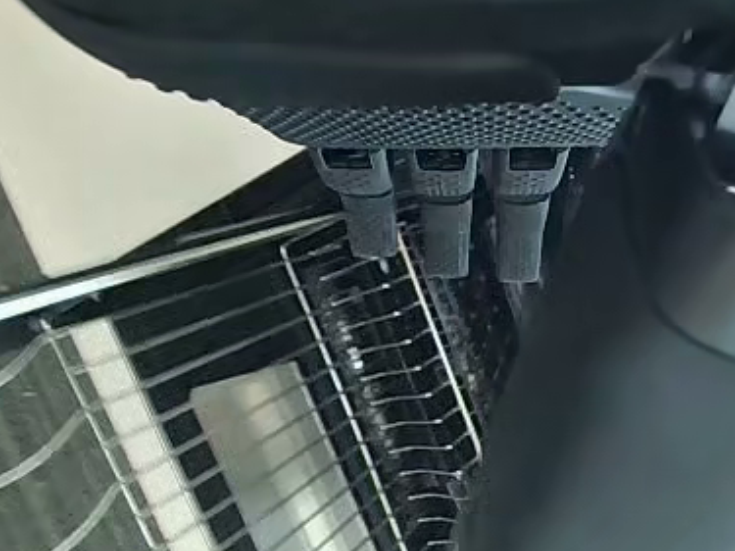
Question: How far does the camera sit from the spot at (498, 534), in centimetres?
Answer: About 8.0 centimetres.

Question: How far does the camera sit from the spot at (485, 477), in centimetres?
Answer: About 8.4 centimetres.

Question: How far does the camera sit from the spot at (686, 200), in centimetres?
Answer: About 5.0 centimetres.

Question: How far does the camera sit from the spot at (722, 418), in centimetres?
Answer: About 5.5 centimetres.

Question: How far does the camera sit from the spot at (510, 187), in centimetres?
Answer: About 14.4 centimetres.

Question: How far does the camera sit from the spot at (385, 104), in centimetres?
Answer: About 6.7 centimetres.

